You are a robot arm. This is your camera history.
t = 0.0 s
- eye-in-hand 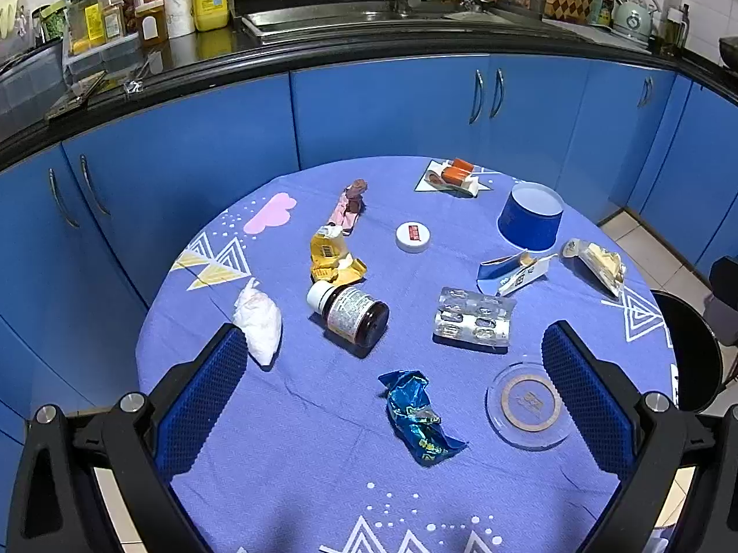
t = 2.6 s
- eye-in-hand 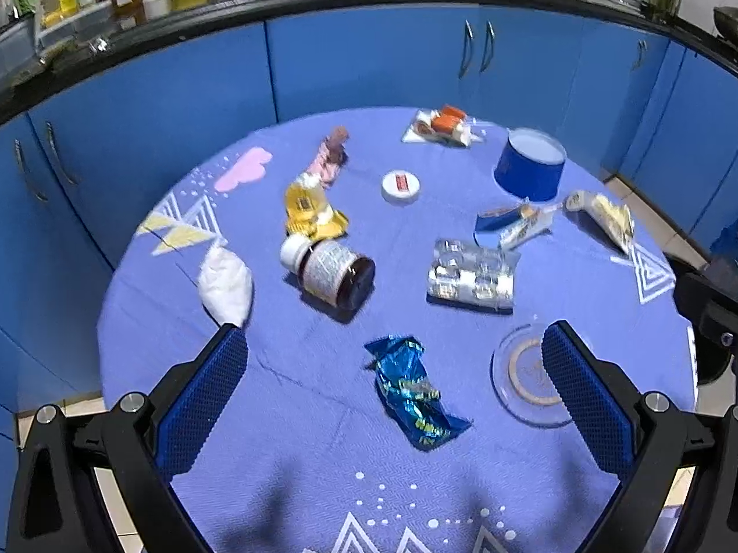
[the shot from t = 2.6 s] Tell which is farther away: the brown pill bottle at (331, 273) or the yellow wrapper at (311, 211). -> the yellow wrapper
